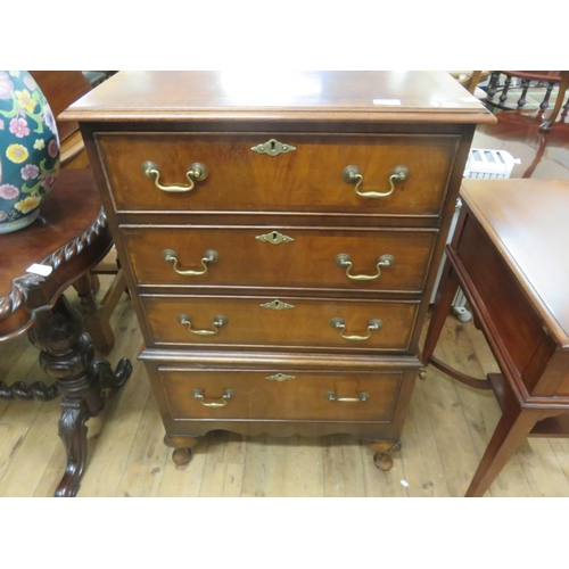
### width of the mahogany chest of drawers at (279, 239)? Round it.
~64 cm

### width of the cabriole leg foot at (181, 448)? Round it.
~7 cm

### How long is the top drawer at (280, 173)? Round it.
~57 cm

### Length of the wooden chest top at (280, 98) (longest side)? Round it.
~69 cm

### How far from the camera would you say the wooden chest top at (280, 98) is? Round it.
~94 cm

